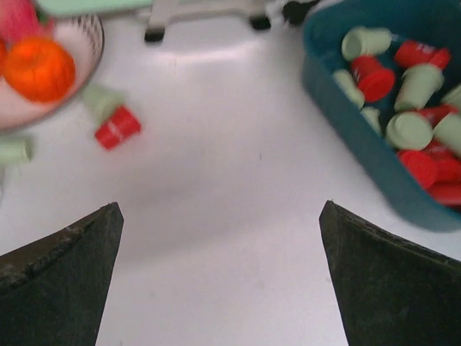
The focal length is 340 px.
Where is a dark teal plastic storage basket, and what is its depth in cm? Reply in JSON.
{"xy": [417, 12], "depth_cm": 35.2}
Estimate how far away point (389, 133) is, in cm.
29.6
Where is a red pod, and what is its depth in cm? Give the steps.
Position in the image: (375, 81)
Opposite edges: (361, 56), (385, 95)
Apparent size = √((385 − 361)² + (95 − 56)²) = 46 px
True size ≈ 4.8 cm
Distance = focal length × true size / apparent size = 340 × 4.8 / 46 = 35.5 cm
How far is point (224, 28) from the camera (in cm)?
41.5
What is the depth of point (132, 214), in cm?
31.9
